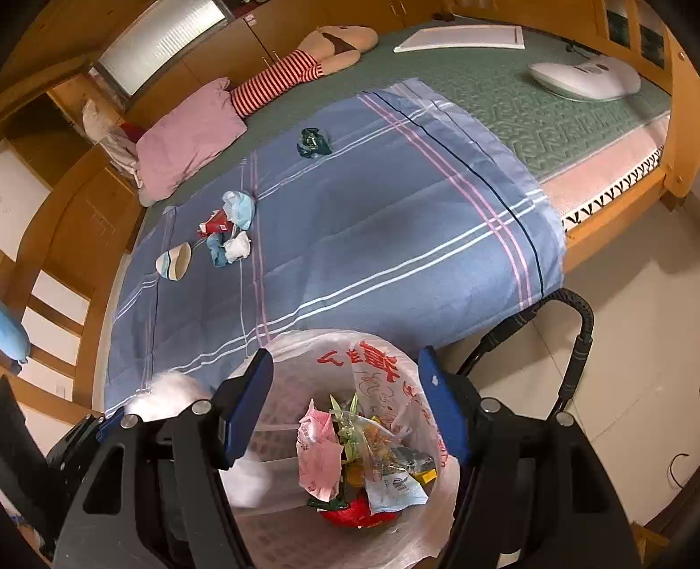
| cup position in the image | x=174, y=261 |
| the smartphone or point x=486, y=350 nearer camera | Not found |
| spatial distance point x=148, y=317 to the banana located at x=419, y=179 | No banana visible |
